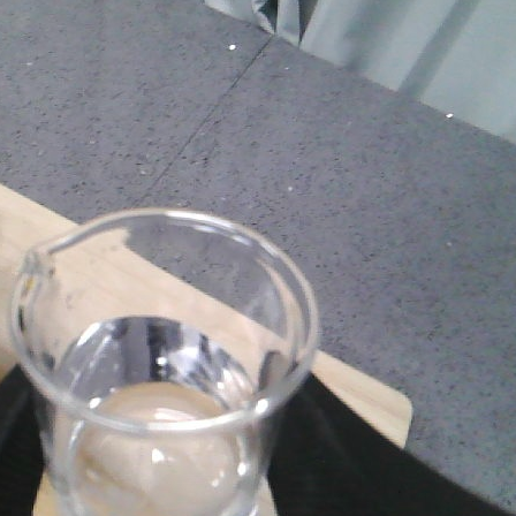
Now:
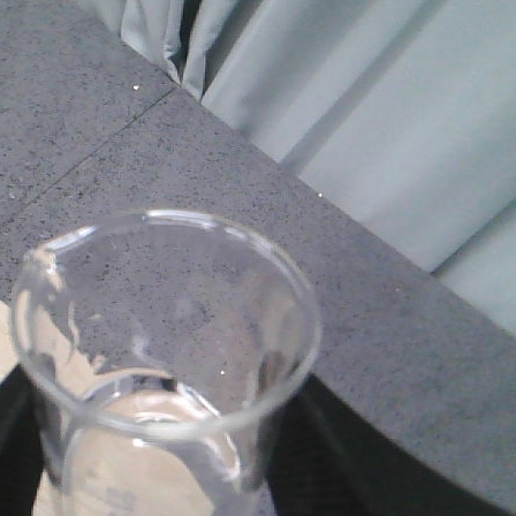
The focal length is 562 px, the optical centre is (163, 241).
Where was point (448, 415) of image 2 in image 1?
out of view
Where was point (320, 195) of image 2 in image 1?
[449, 115]
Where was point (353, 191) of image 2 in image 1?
[485, 103]
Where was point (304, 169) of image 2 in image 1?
[427, 92]
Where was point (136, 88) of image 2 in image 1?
[232, 47]
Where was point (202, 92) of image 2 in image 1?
[299, 37]
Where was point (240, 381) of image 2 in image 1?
moved
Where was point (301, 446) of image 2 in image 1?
on the gripper
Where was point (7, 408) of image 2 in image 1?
on the gripper
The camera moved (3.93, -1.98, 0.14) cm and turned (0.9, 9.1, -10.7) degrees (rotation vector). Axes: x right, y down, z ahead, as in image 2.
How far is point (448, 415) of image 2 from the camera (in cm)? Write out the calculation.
Same point in image 1: out of view, so can't triangulate
Depth ≈ 46.5 cm
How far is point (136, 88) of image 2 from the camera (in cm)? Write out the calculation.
Same point in image 1: (232, 47)
Lens distortion: small
With the camera's turn undone = (232, 47) rotated by (-0.9, -9.1, 10.7) degrees = (176, 67)
Disparity in x = 176 − 136 = 40 px
Pixels from centre = 176 − 163 = 13 px
Depth = (focal length × move right − pixels from centre × move ahead) ÷ disparity = (562 × 3.93 − 13 × 0.14) ÷ 40 = (2208.66 − 1.82) ÷ 40 = 2206.84 ÷ 40 = 55.2 cm
